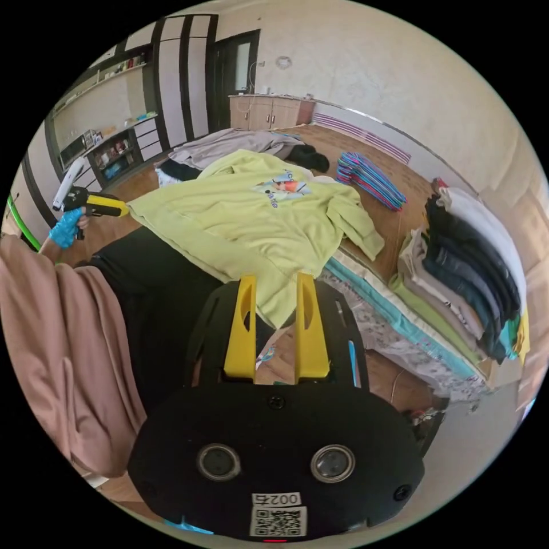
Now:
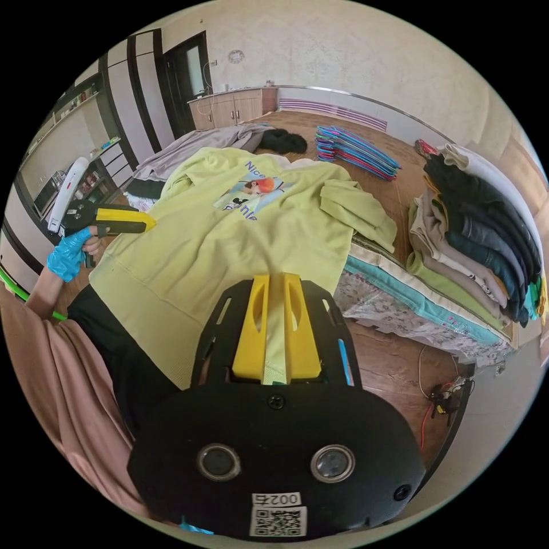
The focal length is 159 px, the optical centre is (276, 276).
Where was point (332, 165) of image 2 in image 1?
[346, 186]
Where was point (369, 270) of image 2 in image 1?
[356, 280]
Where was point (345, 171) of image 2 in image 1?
[356, 193]
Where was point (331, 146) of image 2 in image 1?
[349, 172]
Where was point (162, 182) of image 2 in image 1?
[198, 169]
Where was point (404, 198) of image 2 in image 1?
[403, 229]
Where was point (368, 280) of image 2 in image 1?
[354, 289]
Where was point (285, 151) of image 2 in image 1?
[309, 167]
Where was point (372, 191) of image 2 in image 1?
[375, 215]
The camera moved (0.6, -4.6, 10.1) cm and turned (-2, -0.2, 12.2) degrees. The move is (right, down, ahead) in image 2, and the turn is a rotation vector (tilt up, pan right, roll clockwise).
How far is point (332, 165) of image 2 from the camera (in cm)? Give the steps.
Same point in image 1: (346, 186)
Lens distortion: too large to triangulate
Depth ≈ 49.3 cm
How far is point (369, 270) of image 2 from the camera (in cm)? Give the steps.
Same point in image 1: (356, 280)
Lens distortion: too large to triangulate
Depth ≈ 40.1 cm
